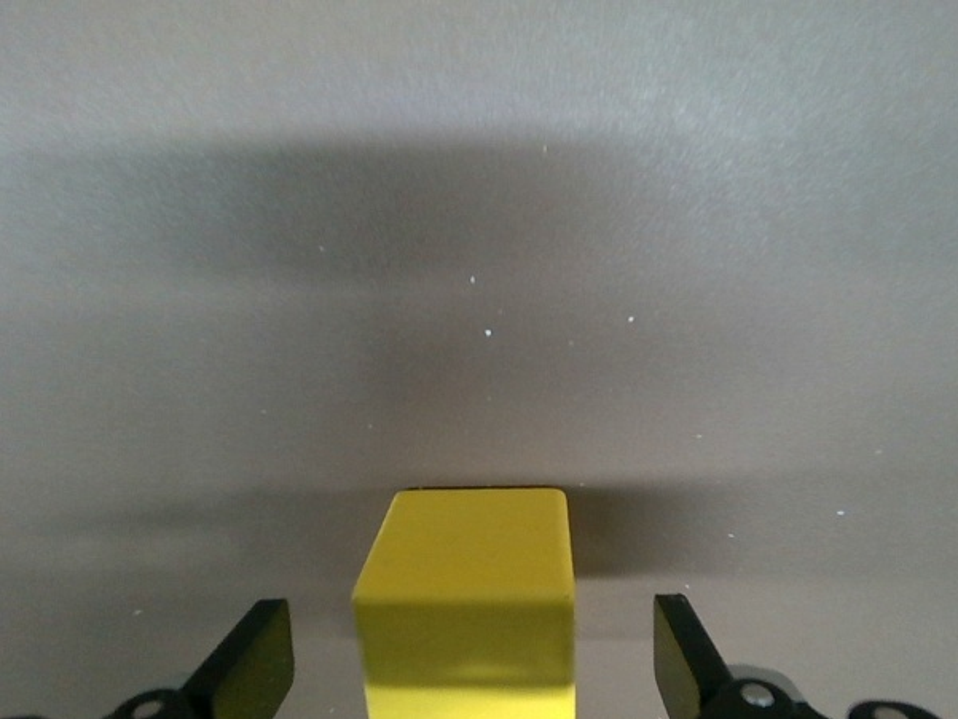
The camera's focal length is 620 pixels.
How far does the block sit from the gripper fingertips (cm)? Leave out the unit. -> 2.8
